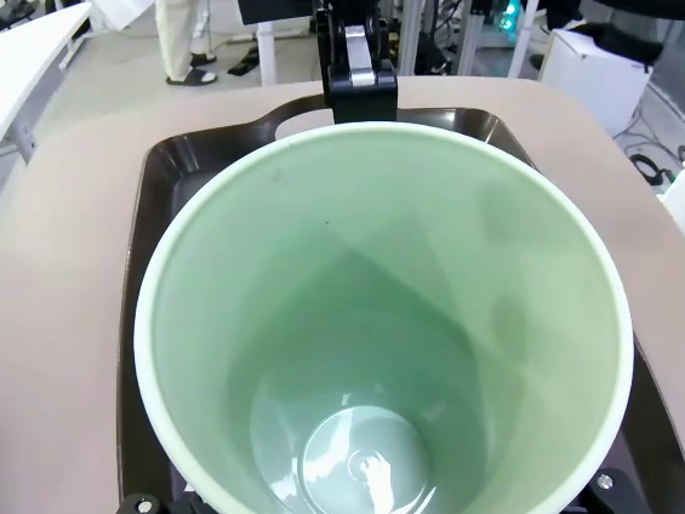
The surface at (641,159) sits 1.95 m from the camera.
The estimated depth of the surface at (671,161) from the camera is 1.98 m.
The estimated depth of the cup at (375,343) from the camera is 0.16 m.
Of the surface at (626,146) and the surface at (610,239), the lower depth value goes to the surface at (610,239).
